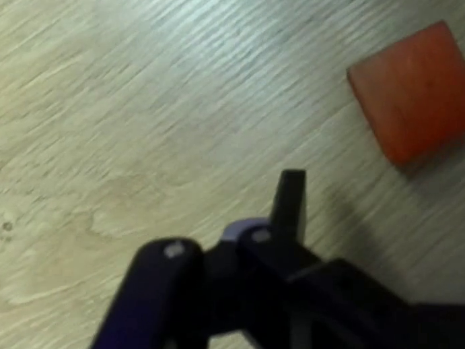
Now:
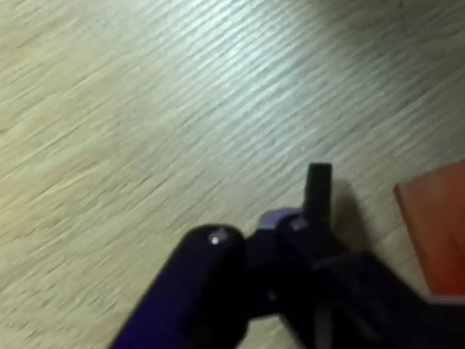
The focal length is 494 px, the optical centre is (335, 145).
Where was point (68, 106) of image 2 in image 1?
[48, 0]
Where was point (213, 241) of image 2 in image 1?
on the gripper
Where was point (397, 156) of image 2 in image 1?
[347, 43]
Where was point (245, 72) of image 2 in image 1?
out of view
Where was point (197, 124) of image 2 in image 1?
[169, 16]
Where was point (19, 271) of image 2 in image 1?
[19, 149]
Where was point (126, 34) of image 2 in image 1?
out of view
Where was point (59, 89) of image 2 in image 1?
out of view
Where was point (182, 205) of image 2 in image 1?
[161, 88]
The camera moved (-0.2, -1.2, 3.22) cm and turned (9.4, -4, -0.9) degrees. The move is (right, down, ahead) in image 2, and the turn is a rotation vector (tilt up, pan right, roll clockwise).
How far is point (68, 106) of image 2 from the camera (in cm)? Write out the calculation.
Same point in image 1: (48, 0)
Lens distortion: small
Without the rotation = (48, 0) rotated by (-9.4, 4, 0.9) degrees = (102, 84)
Parallax in x = 102 - 68 = 34 px
Pixels from centre = 102 - 335 = -233 px
Depth = (focal length * move right - pixels from centre * move ahead) / parallax = (494 * (-0.2) - (-233) * 3.22) / 34 = (-98.8 - (-750.26)) / 34 = 651.46 / 34 = 19.2 cm
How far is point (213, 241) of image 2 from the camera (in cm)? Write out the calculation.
Same point in image 1: it moves with the camera, so can't triangulate
Depth ≈ 11.0 cm
